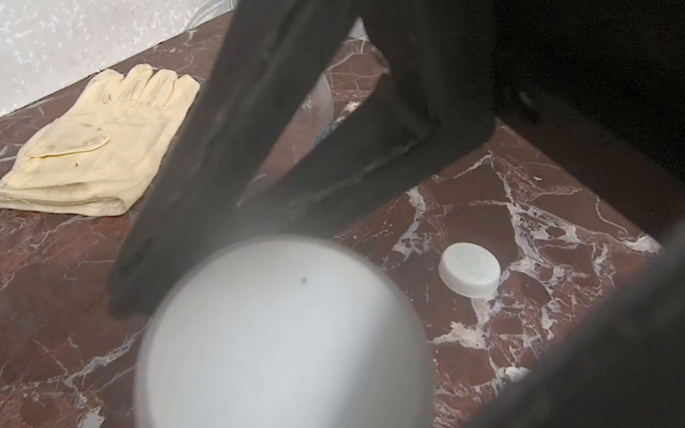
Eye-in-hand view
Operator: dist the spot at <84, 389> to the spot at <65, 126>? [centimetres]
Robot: Looks like 28.9cm.
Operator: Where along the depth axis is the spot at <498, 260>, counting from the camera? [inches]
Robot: The spot at <498, 260> sits about 14.8in away.
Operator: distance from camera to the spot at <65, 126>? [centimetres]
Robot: Estimated at 45.5cm.
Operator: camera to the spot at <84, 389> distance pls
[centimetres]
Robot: Maybe 27.6cm.
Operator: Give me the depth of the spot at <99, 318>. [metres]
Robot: 0.312m from the camera.
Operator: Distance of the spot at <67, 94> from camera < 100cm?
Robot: Yes
